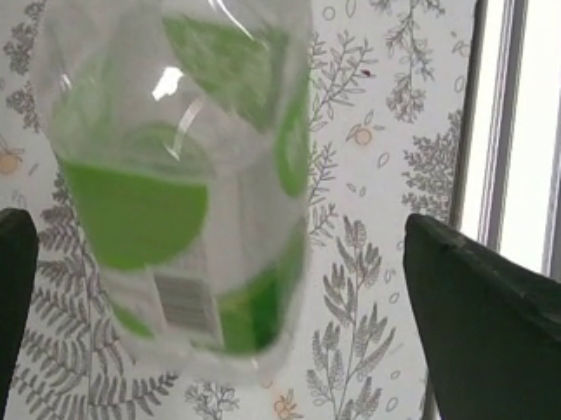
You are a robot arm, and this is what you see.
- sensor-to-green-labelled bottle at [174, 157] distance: 0.138 m
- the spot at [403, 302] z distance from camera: 0.328 m
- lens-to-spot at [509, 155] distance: 0.328 m
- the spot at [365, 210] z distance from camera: 0.328 m
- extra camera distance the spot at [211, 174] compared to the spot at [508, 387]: 0.035 m
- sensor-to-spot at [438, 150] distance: 0.328 m
